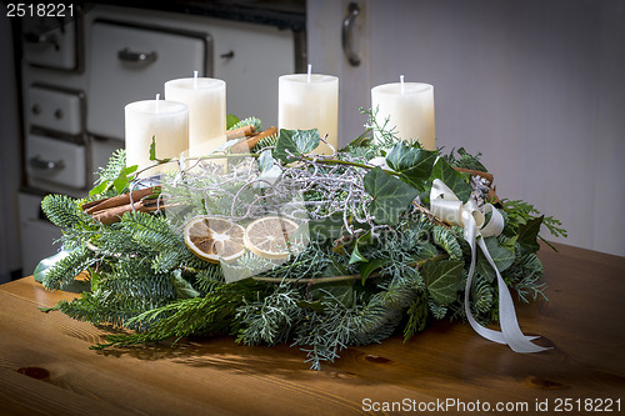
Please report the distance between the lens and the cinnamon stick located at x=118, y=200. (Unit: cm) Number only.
116.5
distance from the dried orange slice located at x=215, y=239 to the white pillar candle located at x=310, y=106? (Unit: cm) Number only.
28.8
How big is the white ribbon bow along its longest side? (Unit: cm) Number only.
18.7
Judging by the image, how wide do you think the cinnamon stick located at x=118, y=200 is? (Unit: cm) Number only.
1.1
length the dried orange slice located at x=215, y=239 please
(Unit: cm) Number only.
5.9
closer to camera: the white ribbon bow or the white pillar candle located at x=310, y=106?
white ribbon bow
